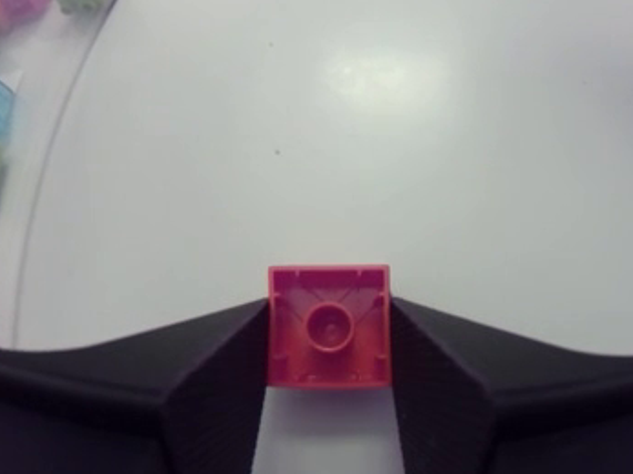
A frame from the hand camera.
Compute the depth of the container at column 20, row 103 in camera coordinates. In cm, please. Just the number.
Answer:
16.7
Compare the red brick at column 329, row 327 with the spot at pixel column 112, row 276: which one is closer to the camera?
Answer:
red brick at column 329, row 327
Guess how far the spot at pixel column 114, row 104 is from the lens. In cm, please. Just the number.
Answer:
16.1
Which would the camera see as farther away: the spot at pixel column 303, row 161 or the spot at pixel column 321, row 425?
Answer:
spot at pixel column 303, row 161
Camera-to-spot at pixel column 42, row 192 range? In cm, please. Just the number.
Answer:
15.5
